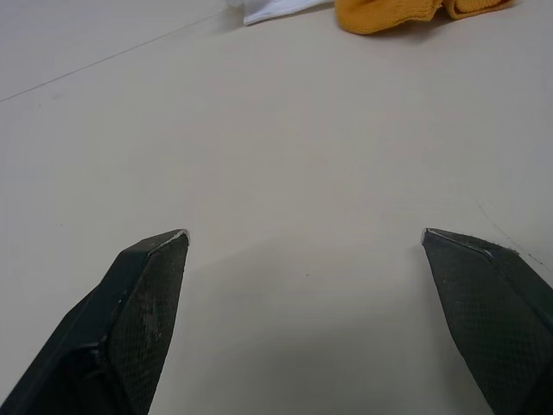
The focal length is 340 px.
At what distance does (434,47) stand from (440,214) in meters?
0.10

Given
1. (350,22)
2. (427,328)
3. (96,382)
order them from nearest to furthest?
(96,382)
(427,328)
(350,22)

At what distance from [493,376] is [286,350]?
4.9 cm

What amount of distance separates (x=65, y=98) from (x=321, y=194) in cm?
21.2

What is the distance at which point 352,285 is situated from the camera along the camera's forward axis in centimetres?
10.5

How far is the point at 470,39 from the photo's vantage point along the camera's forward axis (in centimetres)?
16.7

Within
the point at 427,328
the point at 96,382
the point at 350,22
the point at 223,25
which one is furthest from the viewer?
the point at 223,25

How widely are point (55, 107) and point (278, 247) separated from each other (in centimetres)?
21.0

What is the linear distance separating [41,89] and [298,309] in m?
0.27

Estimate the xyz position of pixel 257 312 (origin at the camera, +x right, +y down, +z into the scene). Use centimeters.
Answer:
(-0.6, 3.2, 10.3)

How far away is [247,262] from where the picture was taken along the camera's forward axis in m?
0.12

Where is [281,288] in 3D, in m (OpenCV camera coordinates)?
(0.002, 0.026, 0.108)

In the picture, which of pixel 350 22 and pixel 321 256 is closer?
pixel 321 256

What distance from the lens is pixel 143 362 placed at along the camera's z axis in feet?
0.22

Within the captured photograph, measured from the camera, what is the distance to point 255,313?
10.3cm

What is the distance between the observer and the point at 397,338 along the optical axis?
9.4cm

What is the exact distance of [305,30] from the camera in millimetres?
214

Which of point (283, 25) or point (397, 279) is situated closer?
point (397, 279)

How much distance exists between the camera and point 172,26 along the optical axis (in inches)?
10.56

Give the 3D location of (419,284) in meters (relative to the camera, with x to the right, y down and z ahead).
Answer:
(0.043, 0.023, 0.101)

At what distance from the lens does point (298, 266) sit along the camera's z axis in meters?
0.11

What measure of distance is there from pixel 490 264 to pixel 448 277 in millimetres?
16

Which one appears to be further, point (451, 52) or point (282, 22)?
point (282, 22)
